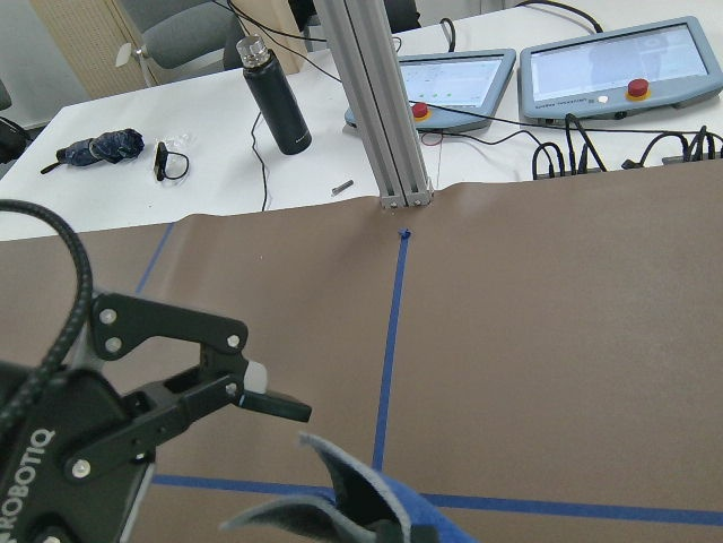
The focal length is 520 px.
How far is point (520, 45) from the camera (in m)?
1.057
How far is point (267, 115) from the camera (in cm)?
101.1
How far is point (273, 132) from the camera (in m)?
1.042
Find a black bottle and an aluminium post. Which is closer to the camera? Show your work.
Black bottle: at (277, 96), depth ≈ 97.9 cm
Aluminium post: at (374, 103), depth ≈ 58.2 cm
Depths: 58.2 < 97.9
Closer to the camera: aluminium post
